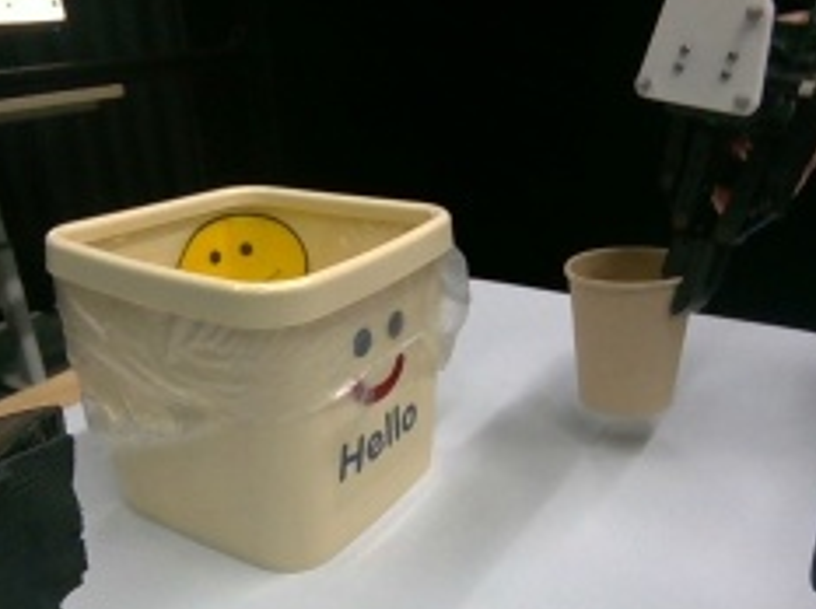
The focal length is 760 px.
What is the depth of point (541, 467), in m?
0.45
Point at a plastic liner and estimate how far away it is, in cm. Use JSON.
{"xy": [162, 365], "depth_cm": 33.9}
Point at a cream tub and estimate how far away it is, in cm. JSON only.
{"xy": [267, 393], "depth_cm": 32.3}
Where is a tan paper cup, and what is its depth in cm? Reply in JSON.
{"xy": [628, 334], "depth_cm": 40.9}
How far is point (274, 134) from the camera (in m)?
1.49
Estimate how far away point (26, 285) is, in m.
1.95
